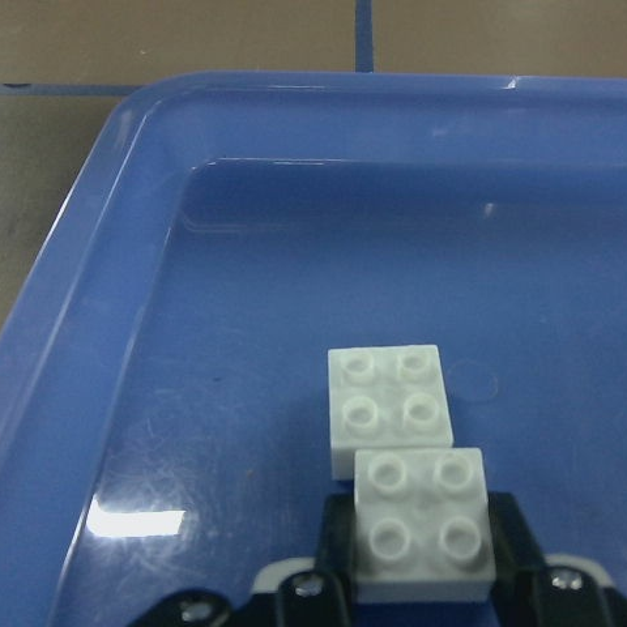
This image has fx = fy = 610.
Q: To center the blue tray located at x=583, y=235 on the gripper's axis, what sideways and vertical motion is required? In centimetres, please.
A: right by 6.9cm; up by 7.9cm
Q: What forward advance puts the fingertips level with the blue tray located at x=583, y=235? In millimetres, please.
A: about 87mm
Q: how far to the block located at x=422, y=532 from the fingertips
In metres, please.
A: about 0.023m
